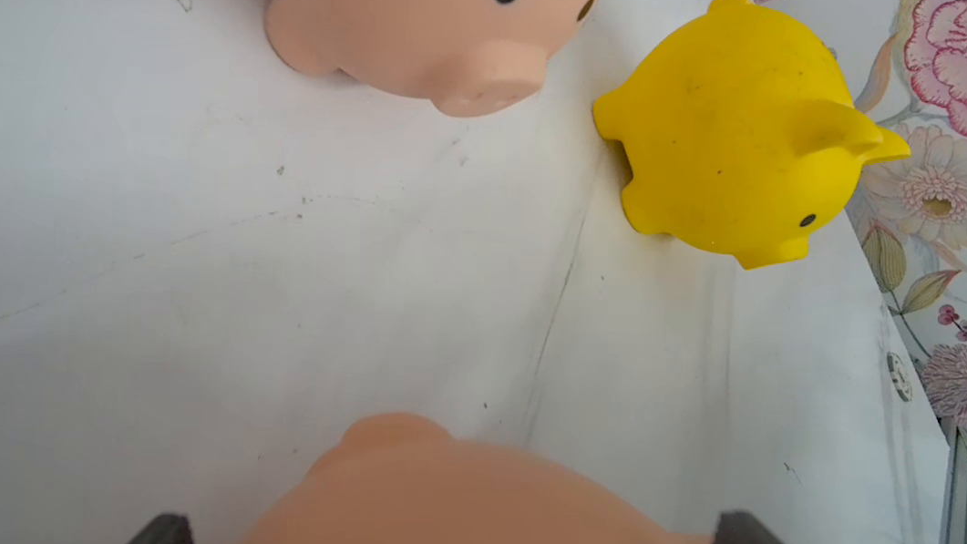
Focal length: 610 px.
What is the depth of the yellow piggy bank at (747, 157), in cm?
26.3
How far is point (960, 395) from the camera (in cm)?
63.8
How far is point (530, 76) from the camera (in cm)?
17.3
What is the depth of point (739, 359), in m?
0.345
